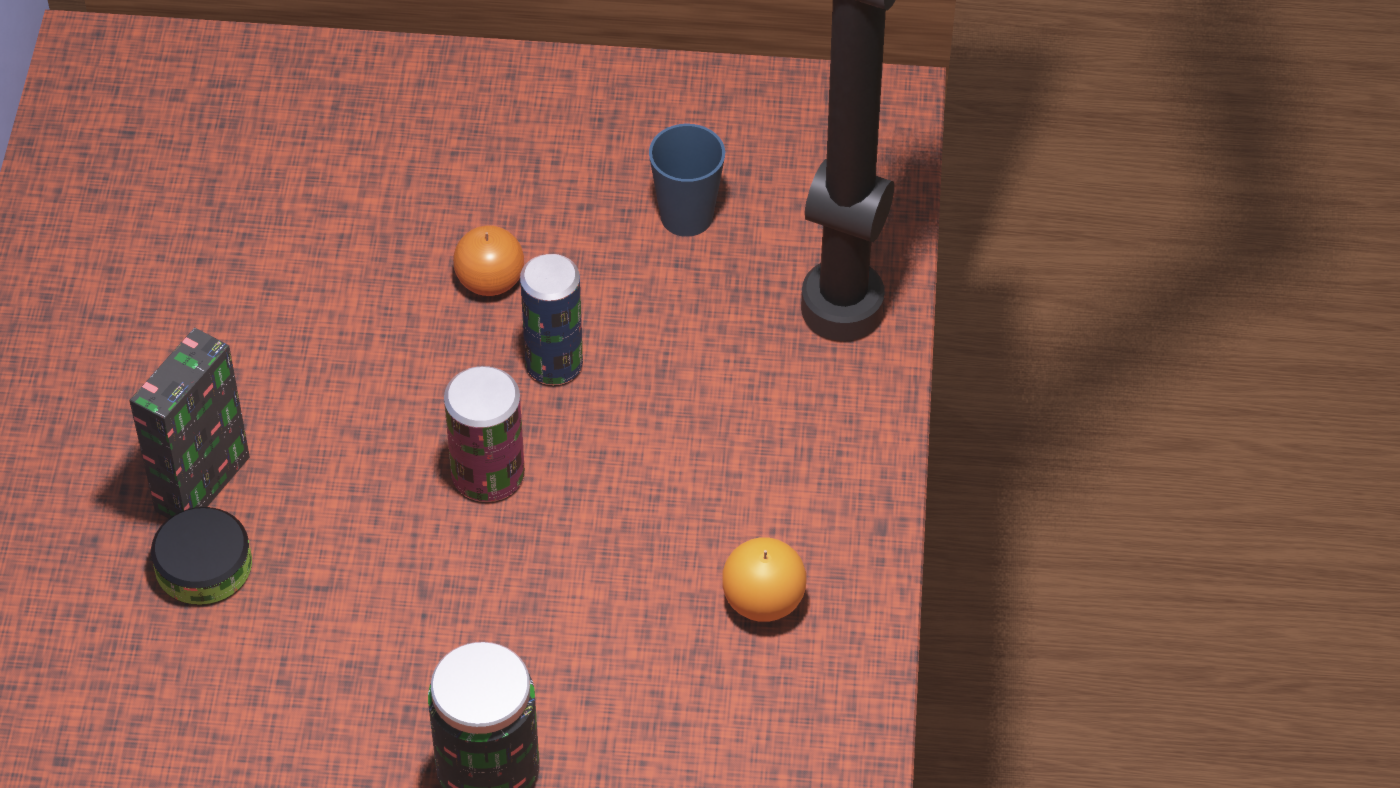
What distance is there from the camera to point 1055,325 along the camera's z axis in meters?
3.952

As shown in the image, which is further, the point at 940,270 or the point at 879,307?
the point at 940,270

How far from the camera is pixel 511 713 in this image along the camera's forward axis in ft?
8.371

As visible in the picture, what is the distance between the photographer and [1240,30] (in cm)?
425.1

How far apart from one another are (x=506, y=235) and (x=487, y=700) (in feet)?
1.830

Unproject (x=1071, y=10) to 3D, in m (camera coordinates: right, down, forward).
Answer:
(0.499, -0.515, 4.271)

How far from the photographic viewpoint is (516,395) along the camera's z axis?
276.2cm

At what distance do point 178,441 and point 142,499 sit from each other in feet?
0.439

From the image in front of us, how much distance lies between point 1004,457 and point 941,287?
26.9 centimetres

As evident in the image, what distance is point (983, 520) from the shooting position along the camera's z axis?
3.778 metres

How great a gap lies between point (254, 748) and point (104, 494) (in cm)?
30.3

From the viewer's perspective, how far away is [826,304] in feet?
9.624

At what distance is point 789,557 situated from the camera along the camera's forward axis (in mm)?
2734

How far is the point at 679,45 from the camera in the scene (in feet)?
11.202

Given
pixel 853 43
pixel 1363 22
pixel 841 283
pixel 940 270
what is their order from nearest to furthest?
pixel 853 43
pixel 841 283
pixel 940 270
pixel 1363 22

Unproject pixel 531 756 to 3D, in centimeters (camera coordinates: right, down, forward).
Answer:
(-13.9, 29.9, 262.5)

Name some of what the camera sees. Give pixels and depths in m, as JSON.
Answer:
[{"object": "can", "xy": [552, 319], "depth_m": 2.836}, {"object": "cup", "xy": [686, 176], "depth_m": 3.031}]

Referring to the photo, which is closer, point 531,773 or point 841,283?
point 531,773
